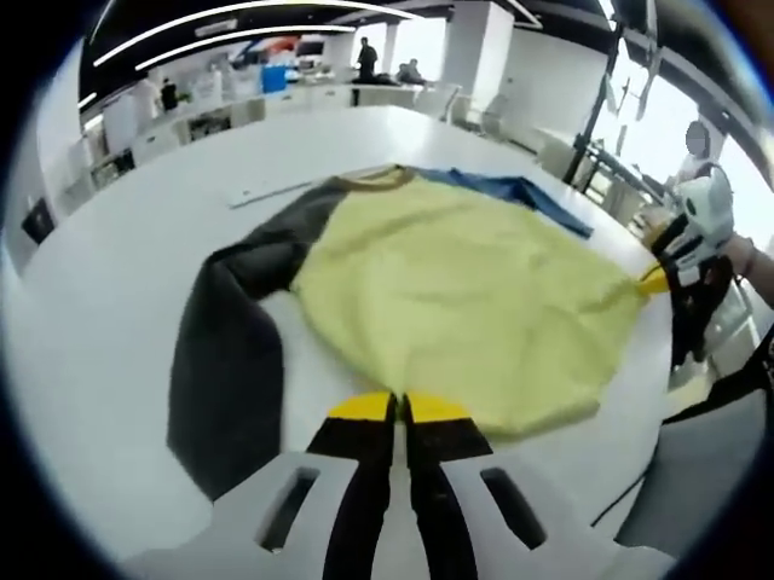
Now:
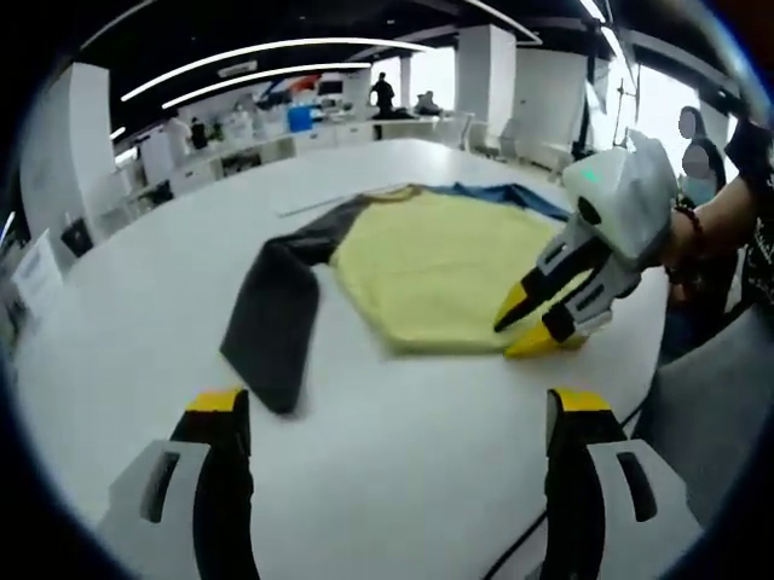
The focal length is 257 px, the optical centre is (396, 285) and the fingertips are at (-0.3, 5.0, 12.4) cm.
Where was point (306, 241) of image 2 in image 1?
[262, 251]
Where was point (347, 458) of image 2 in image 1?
out of view
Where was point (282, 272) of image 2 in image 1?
[224, 314]
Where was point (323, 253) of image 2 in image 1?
[285, 271]
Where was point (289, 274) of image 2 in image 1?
[234, 317]
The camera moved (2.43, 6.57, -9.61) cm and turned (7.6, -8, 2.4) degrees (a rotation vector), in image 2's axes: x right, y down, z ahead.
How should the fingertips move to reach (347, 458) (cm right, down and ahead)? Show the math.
Match in image 1: out of view, so can't triangulate
Depth by eye ≈ 14.3 cm
Right of the camera ≈ -3.3 cm
Down from the camera ≈ 11.7 cm
Offset = (right, down, depth) - fingertips = (-3.3, 11.7, 14.3) - (-0.3, 5.0, 12.4) = (-3.0, 6.7, 1.9) cm
Between the fingers? no
